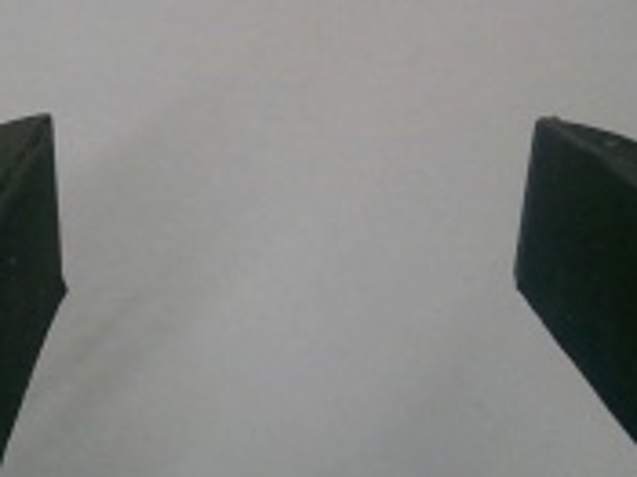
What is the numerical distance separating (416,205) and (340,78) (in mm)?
39

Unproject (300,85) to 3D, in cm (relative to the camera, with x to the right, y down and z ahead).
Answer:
(-0.5, -3.9, 20.2)

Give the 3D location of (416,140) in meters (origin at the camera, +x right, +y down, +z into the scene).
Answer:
(0.025, -0.026, 0.212)

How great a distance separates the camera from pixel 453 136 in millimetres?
218

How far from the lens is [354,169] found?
0.653 feet

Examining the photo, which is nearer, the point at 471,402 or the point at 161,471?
the point at 161,471

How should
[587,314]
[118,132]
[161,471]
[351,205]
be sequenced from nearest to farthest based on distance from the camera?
[587,314] → [161,471] → [118,132] → [351,205]

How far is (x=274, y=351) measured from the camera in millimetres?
171

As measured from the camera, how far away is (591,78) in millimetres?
252

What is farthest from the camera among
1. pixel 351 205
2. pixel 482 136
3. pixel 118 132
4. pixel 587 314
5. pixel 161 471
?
pixel 482 136

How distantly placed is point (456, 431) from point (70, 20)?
12.9cm

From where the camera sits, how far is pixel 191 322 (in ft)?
0.541

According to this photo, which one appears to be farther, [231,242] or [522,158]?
[522,158]

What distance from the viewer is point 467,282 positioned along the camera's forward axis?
0.200 m

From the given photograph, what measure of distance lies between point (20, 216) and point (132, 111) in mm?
97

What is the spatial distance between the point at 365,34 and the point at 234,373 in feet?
0.343

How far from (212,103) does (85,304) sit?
0.196ft

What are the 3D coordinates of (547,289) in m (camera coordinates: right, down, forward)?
(0.029, 0.006, 0.107)

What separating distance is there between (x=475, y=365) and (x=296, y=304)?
45 millimetres

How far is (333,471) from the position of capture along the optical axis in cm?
16.6

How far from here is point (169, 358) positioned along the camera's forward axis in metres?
0.160

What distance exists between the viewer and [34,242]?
9.3 centimetres

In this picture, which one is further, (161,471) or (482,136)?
(482,136)
